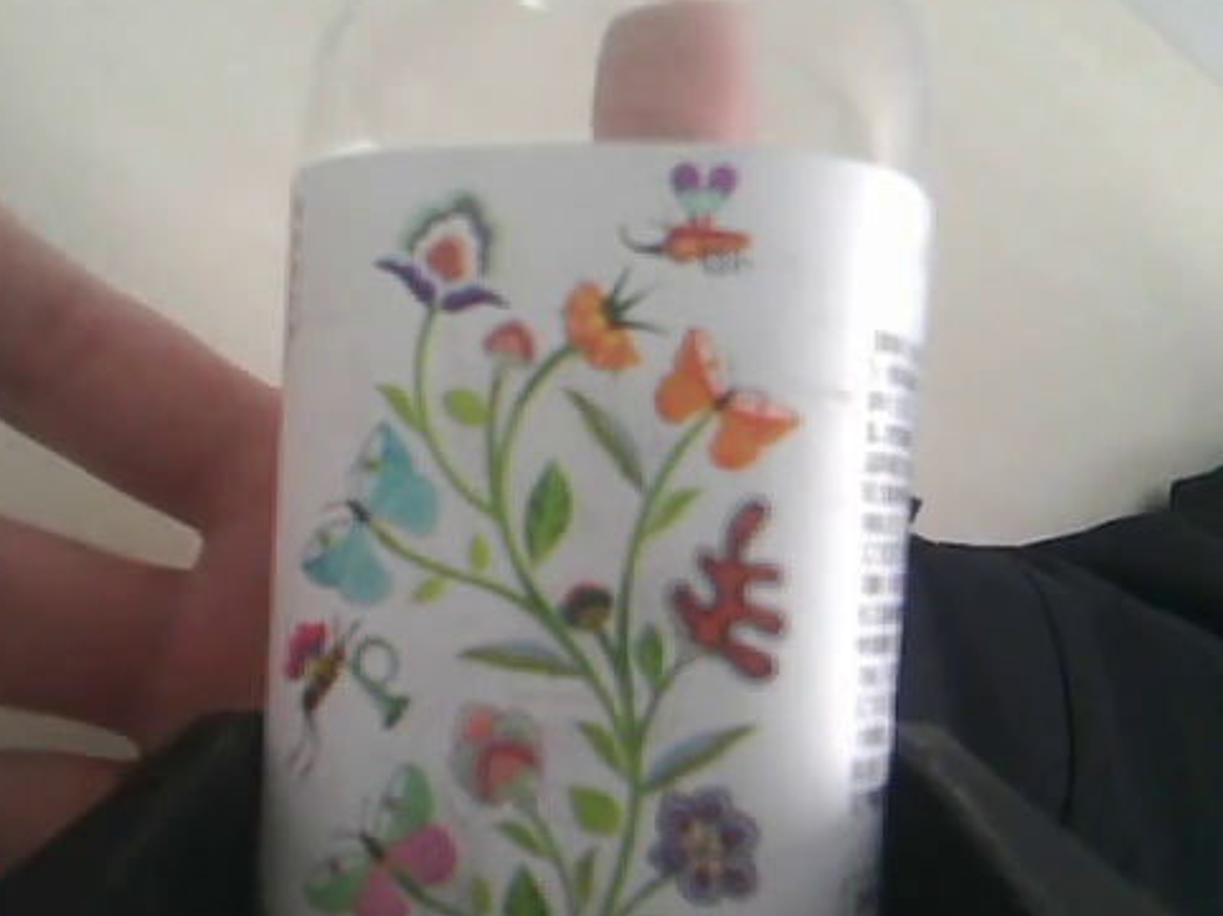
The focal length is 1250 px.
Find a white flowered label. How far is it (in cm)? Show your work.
Pixel: (600, 381)
Edges: (274, 633), (895, 668)
Size in the image = sqrt((895 - 274)**2 + (668 - 633)**2) = 622 px
True size ~ 5.0 cm
Depth = focal length * true size / size in the image = 1250 * 5.0 / 622 = 10.0 cm
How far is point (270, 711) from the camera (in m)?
0.104
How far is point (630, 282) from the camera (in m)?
0.092
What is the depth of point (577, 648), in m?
0.091
